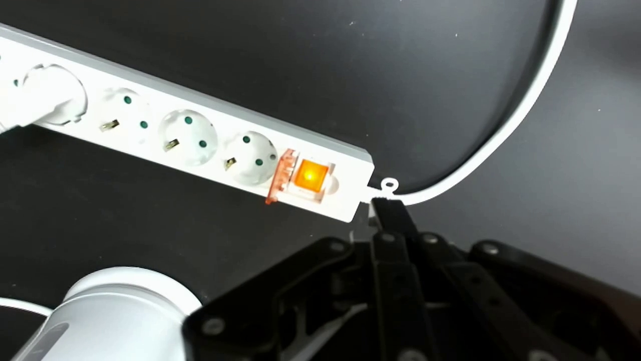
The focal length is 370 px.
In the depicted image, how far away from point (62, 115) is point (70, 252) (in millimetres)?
142

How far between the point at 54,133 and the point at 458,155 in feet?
1.03

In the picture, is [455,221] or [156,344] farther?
[455,221]

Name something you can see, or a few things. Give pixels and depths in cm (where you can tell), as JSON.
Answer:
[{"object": "white cable", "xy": [511, 120]}, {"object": "switch", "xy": [311, 176], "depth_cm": 26.1}, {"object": "white plug", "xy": [45, 98], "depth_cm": 22.2}]

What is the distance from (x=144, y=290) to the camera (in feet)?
1.01

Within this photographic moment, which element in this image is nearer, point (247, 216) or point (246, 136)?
point (246, 136)

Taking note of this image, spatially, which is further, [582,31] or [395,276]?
[582,31]

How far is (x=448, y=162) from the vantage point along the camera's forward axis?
0.979 feet

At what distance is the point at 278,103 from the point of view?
0.28 metres

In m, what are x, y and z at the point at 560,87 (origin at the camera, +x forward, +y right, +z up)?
(0.279, 0.180, 0.072)

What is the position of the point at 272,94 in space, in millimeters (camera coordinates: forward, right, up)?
(275, -37, 66)

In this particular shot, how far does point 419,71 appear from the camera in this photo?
0.893 ft

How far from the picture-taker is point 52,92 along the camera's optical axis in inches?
8.81

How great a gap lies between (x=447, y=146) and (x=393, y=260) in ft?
0.67

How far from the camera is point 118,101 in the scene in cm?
24.9

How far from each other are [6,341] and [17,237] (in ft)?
0.40

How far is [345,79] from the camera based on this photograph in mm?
273

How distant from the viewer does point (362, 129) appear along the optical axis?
0.940 ft
